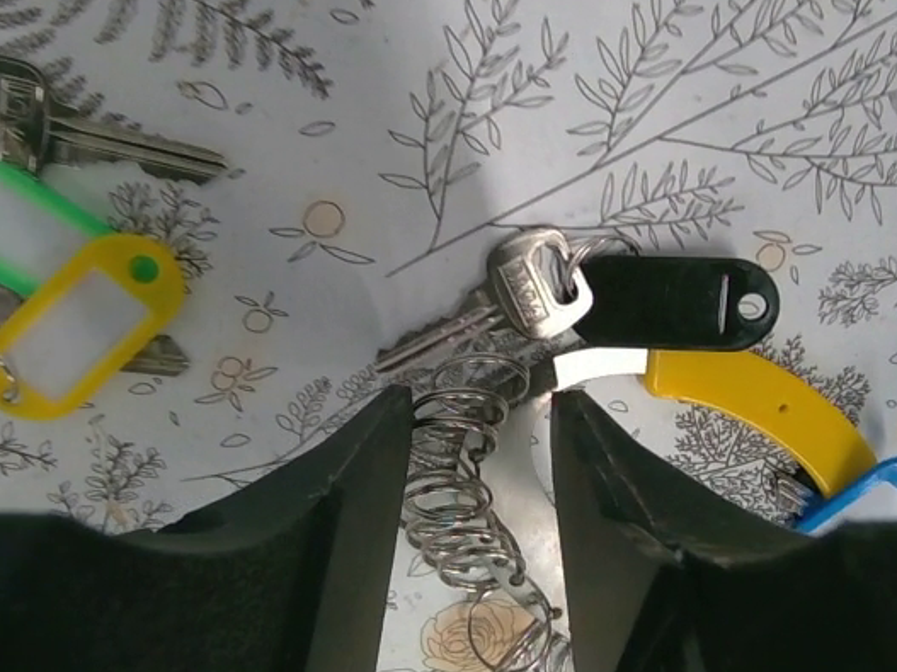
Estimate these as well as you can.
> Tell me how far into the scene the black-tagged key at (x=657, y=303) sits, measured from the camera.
approx. 15.4 cm
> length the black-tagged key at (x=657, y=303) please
approx. 4.4 cm
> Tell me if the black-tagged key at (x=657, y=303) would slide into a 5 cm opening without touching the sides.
yep
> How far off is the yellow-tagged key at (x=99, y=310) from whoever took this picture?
approx. 13.6 cm
